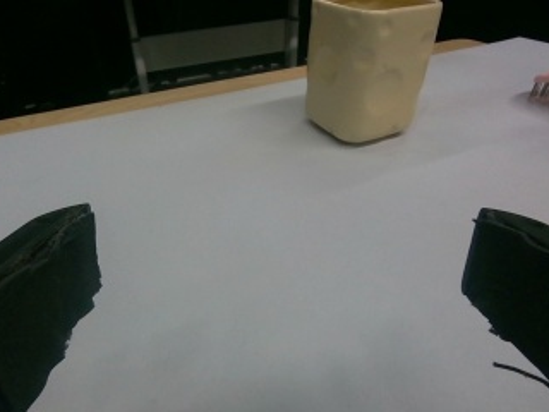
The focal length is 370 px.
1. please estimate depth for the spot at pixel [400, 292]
0.212 meters
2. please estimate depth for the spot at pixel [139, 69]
1.571 meters
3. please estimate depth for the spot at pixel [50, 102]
1.571 meters
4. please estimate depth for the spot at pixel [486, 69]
0.515 meters
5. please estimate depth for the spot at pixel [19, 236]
0.069 meters
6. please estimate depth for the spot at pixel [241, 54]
1.779 meters
